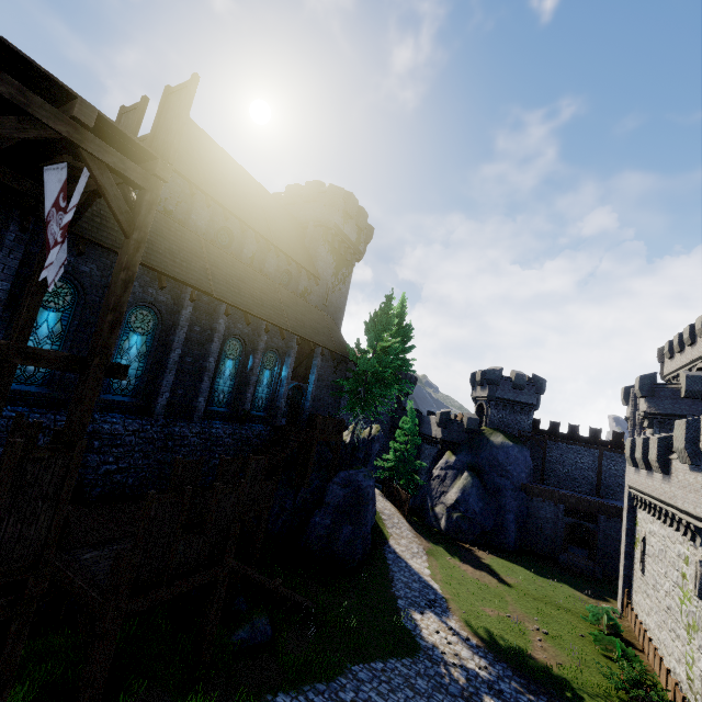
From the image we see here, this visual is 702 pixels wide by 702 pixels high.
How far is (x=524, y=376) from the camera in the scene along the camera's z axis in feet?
131

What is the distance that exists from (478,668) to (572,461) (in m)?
30.1

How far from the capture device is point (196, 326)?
16578 millimetres

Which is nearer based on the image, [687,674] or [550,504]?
[687,674]

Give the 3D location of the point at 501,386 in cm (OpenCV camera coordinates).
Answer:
(1729, 409, 4025)

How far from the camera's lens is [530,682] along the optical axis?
1508 centimetres

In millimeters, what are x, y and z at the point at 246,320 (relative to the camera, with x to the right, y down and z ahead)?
(-5563, -1602, 18641)

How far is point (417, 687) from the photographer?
43.2 ft

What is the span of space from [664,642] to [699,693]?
446 cm

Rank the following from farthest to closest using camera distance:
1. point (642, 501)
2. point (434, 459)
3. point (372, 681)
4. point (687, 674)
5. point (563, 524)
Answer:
point (434, 459) > point (563, 524) > point (642, 501) > point (687, 674) > point (372, 681)

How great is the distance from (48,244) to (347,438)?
2483 cm

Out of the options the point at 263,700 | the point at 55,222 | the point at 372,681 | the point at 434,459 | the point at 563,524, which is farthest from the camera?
the point at 434,459

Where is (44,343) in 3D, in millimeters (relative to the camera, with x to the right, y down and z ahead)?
(-10201, -237, 11680)

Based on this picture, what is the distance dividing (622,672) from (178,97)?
2671 cm

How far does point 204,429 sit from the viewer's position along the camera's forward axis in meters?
16.9

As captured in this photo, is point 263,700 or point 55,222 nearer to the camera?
point 55,222

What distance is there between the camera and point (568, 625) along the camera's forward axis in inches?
812

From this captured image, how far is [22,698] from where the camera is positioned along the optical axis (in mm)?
7059

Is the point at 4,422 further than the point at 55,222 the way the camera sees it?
Yes

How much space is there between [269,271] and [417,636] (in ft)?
73.8

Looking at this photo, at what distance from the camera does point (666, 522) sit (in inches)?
729

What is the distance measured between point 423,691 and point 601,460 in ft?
113

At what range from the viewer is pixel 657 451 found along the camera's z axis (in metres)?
17.8
